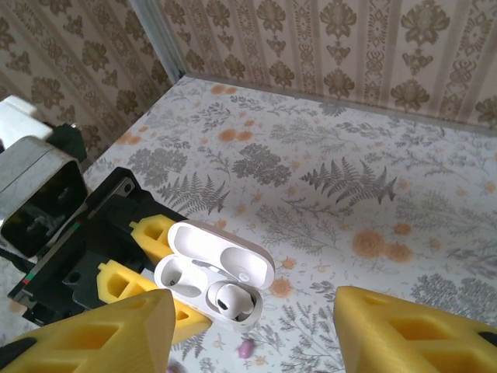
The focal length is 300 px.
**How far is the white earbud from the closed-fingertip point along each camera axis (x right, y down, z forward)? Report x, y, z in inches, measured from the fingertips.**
(-0.4, 0.7, 1.9)

